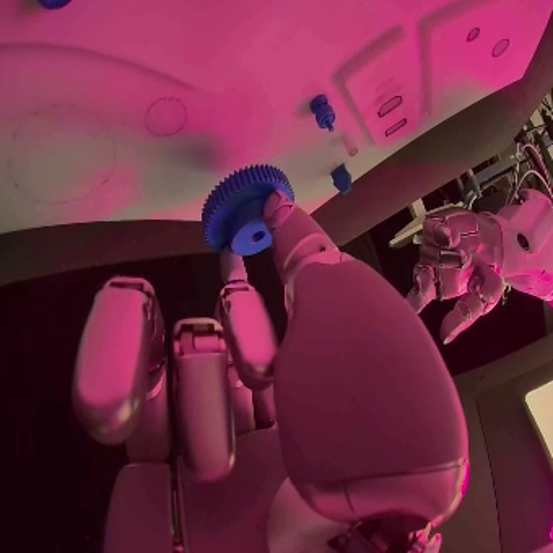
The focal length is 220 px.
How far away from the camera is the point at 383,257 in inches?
96.46

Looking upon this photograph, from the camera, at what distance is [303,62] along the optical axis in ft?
0.345

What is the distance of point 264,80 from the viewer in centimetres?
10.9

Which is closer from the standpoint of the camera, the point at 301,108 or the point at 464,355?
the point at 301,108

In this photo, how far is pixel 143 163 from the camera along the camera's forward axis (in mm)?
120

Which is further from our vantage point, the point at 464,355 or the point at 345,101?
the point at 464,355

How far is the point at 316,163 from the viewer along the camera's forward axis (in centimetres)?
21.2

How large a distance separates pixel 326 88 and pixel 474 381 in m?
3.003

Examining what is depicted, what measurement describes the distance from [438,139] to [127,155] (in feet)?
1.177

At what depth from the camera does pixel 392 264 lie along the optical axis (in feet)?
7.875

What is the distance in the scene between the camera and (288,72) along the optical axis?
10.9 centimetres

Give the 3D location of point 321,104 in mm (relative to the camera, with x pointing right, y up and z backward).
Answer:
(29, 95, -133)

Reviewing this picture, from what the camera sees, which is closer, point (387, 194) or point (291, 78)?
point (291, 78)

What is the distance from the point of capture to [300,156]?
193 mm

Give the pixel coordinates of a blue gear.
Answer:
[241,207]

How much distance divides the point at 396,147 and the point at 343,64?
16.3cm

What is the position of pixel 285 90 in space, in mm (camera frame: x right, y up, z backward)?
(4, 93, -120)
